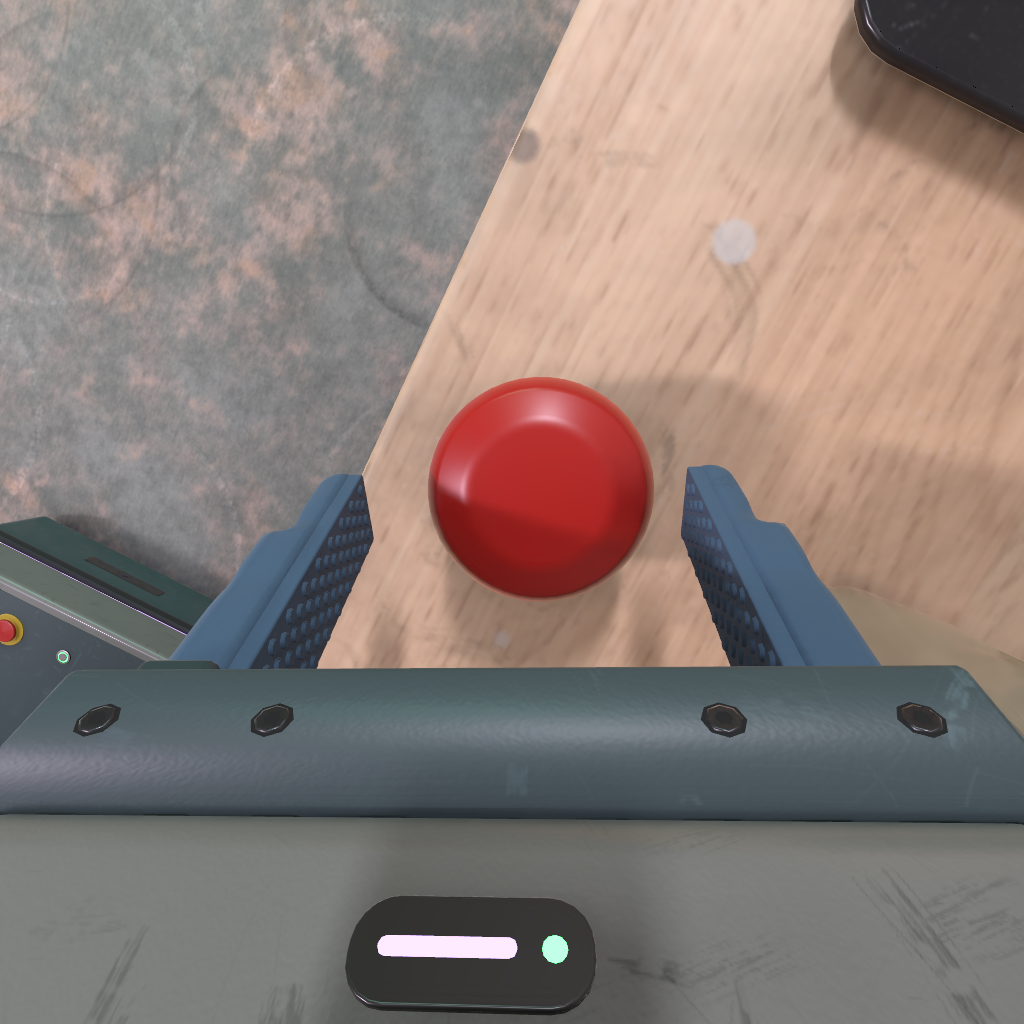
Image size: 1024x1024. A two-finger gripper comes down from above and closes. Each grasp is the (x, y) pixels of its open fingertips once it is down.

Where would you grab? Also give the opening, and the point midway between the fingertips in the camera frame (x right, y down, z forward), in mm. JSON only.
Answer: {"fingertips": [[408, 465], [679, 498]], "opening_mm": 83, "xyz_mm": [9, -9, 192]}

